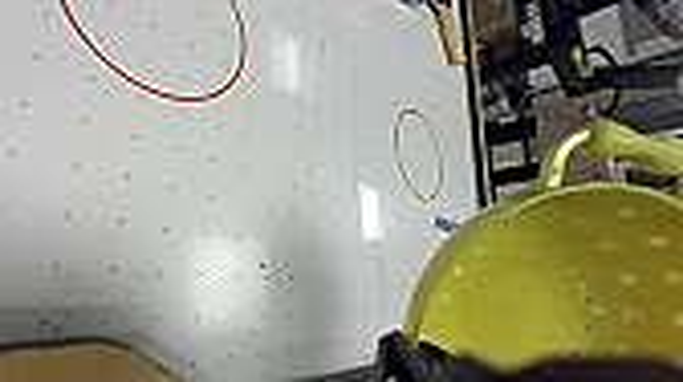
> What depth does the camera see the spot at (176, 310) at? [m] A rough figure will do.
0.22 meters
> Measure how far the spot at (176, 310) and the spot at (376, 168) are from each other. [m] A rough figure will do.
0.26 meters
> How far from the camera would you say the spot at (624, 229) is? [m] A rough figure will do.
0.18 meters
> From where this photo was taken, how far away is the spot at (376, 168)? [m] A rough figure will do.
0.42 meters
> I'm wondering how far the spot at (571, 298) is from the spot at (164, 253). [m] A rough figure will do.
0.23 meters
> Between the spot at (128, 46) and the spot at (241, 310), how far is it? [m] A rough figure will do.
0.19 meters
